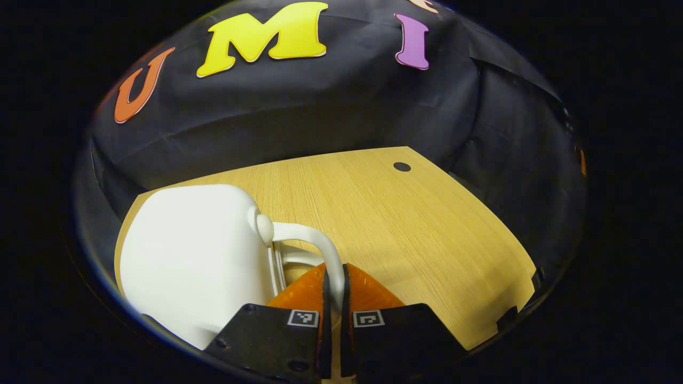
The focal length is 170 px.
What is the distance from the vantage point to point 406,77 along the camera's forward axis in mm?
379

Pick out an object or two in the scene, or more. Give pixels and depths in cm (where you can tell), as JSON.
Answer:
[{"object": "wooden table", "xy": [416, 223], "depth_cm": 31.6}, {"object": "white hard-shell suitcase", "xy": [192, 256]}]

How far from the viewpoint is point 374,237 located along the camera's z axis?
0.290 meters

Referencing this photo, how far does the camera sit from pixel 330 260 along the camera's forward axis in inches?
4.92

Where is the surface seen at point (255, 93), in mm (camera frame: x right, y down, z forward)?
(-207, -279, 304)

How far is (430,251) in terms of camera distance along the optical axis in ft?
0.858

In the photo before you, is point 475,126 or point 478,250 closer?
point 478,250

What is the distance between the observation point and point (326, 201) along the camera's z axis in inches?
14.29

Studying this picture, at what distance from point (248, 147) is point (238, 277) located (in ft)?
1.371

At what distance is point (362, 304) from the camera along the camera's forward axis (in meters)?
0.078

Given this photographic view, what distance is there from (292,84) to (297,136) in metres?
0.168

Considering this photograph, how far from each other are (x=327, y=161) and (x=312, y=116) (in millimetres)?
161

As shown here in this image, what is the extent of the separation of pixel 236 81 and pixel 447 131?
782 mm

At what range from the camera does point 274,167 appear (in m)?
0.468

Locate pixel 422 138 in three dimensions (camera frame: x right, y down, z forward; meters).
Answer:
(0.320, -0.245, 0.578)

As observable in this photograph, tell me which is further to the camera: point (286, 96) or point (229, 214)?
point (286, 96)

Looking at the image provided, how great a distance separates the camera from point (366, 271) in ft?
0.770

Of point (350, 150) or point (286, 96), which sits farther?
point (350, 150)
